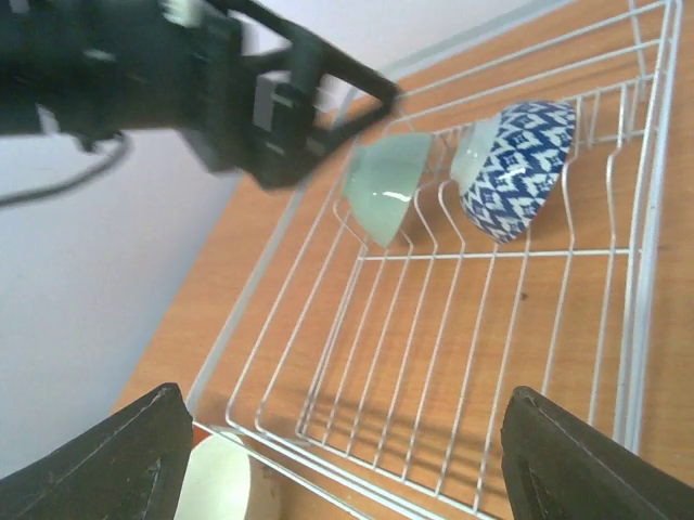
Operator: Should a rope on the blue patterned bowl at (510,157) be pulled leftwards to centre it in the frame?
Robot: Yes
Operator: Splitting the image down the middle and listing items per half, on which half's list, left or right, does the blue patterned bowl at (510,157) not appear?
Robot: Left
